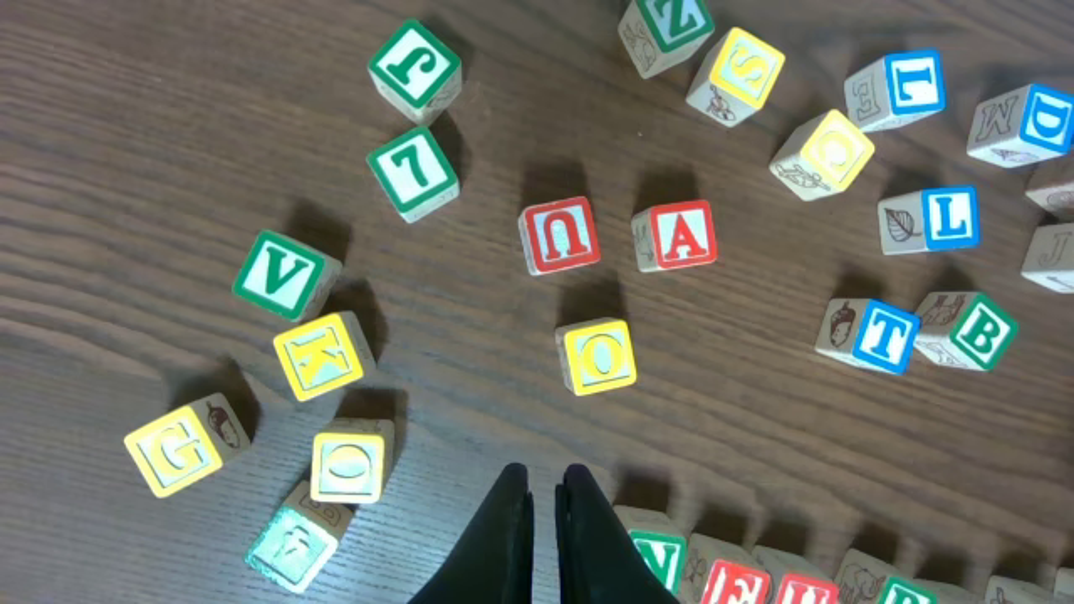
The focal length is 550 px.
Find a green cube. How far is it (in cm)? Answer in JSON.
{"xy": [408, 161], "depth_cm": 23.6}
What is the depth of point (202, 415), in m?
0.23
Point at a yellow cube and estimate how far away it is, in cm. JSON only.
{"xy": [594, 344], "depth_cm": 24.6}
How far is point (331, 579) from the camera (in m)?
0.26
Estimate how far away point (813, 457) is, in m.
0.29
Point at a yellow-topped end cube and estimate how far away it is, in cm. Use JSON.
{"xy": [356, 442], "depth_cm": 23.4}
